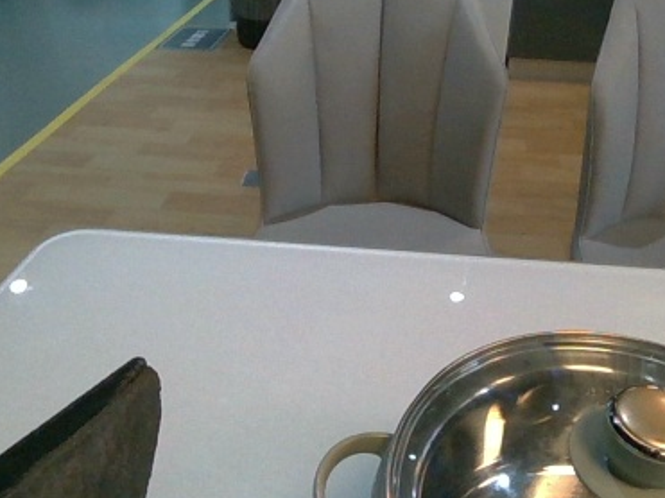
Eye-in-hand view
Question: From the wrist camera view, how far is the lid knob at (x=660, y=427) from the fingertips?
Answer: 0.245 m.

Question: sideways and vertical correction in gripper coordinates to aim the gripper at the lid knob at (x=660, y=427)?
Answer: 0.112 m to the right and 0.158 m down.

